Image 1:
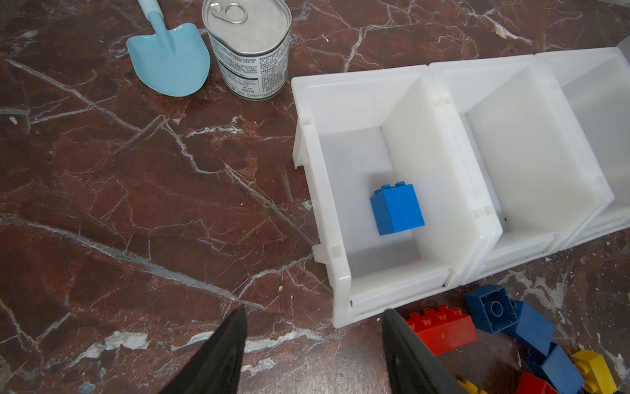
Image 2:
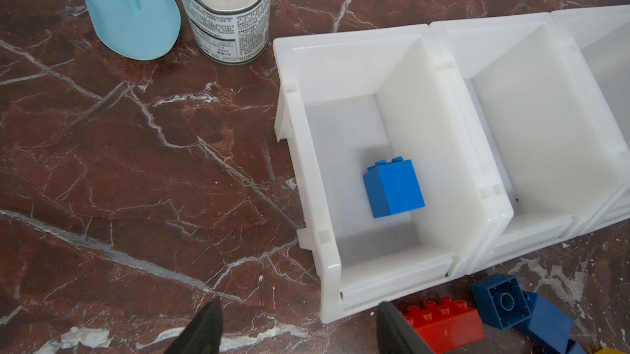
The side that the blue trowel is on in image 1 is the left.
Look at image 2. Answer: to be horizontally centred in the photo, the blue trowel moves right.
